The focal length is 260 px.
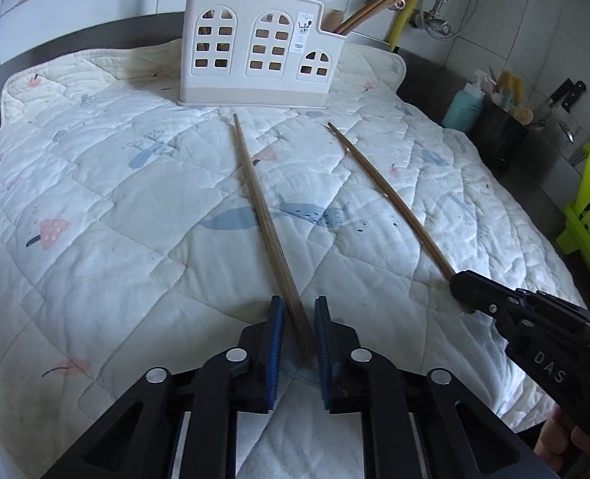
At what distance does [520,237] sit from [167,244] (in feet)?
1.165

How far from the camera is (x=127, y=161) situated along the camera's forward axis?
17.4cm

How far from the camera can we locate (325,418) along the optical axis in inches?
3.71

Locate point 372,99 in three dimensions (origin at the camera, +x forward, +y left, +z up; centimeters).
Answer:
(40.7, -13.8, 25.0)

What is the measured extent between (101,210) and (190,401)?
13.9 cm

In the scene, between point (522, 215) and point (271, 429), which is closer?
point (271, 429)

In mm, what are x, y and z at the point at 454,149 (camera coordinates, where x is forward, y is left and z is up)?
(336, -248, 140)

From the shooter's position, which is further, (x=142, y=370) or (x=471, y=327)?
(x=471, y=327)

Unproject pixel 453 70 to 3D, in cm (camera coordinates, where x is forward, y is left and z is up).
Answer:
(47.1, -39.9, 42.9)

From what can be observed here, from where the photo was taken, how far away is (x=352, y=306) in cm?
13.5

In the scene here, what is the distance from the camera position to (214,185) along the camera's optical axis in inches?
6.87

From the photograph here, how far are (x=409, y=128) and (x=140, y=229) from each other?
37.6cm

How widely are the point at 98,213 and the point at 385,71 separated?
54.5 centimetres

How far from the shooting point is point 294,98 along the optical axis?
0.953 feet

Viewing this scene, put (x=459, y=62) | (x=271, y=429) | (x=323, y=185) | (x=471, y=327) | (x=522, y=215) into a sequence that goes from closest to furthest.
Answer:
1. (x=271, y=429)
2. (x=471, y=327)
3. (x=323, y=185)
4. (x=522, y=215)
5. (x=459, y=62)

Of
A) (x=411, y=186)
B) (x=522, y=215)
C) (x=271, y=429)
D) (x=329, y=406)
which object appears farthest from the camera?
(x=522, y=215)

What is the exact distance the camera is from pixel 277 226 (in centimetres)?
16.2

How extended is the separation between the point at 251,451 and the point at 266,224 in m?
0.122

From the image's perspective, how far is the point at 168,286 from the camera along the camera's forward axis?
0.397ft

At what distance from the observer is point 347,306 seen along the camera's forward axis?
0.135m

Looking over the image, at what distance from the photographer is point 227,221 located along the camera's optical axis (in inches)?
6.14

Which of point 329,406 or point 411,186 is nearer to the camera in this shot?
point 329,406
